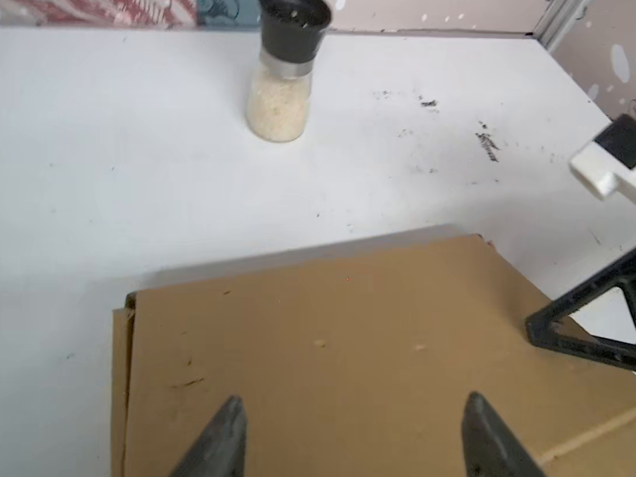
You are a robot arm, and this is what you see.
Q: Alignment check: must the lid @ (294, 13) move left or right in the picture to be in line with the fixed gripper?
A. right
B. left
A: A
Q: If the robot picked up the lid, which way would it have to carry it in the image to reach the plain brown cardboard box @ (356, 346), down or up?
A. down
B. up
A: A
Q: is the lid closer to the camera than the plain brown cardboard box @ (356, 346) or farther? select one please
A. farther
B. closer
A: A
